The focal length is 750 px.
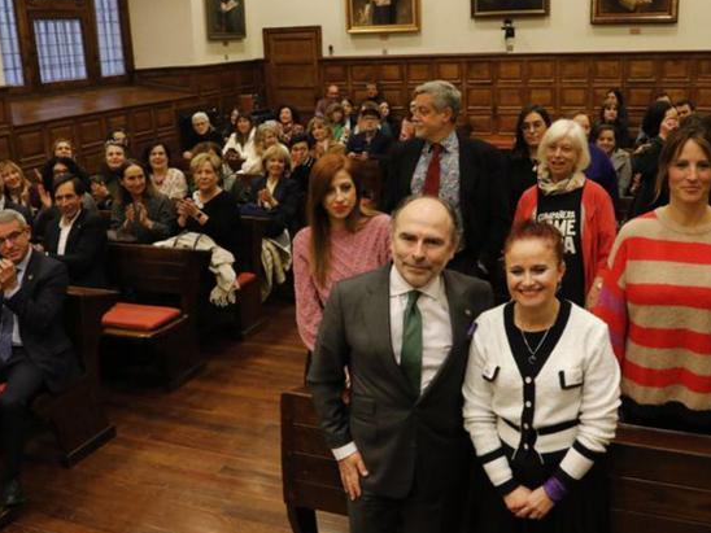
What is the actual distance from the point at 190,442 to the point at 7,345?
3.83ft

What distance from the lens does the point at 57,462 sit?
448 centimetres

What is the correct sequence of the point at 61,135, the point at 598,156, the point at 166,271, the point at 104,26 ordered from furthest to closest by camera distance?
the point at 104,26 > the point at 61,135 > the point at 166,271 > the point at 598,156

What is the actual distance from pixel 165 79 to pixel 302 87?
282cm

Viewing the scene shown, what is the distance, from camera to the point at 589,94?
13057 mm

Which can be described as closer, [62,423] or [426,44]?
[62,423]

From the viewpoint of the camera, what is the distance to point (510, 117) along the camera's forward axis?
13.7 meters

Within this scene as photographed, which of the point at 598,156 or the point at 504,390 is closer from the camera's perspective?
the point at 504,390

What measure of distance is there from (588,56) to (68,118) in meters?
8.48

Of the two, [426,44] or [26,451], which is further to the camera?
[426,44]

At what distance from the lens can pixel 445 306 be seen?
7.44 ft

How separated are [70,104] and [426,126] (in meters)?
8.65

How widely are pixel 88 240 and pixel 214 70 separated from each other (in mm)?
9120

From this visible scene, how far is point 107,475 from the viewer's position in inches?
170

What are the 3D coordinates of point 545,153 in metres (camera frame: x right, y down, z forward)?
(0.86, -0.51, 3.37)

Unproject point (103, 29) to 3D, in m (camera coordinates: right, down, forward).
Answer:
(-4.24, -4.01, 12.88)

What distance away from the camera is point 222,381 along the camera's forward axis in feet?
17.9

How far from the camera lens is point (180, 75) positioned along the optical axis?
13.0 m

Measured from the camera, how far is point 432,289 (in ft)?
7.41

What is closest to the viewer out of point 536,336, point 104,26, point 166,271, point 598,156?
point 536,336

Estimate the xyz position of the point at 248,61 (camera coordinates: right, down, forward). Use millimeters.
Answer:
(-2051, -3950, 14565)

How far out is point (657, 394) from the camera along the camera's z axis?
95.3 inches

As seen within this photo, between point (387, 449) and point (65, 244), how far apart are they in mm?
3642
